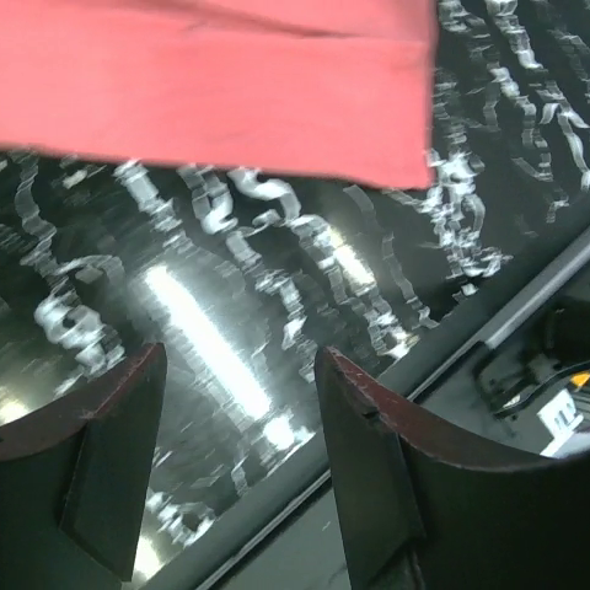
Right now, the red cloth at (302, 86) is 11 inches from the gripper tips.
